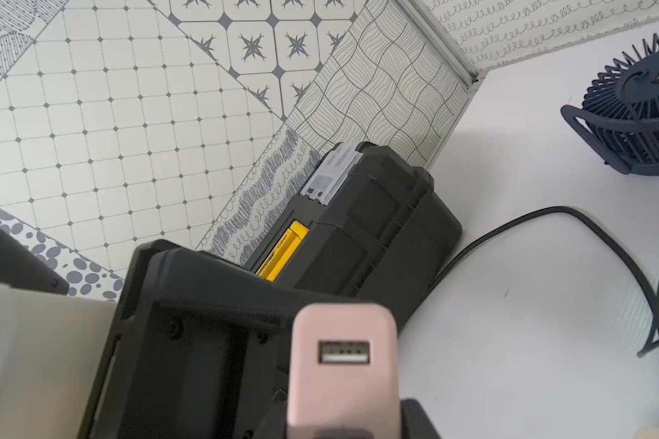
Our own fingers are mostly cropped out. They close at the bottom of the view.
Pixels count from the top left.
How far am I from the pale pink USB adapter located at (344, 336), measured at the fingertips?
0.026 m
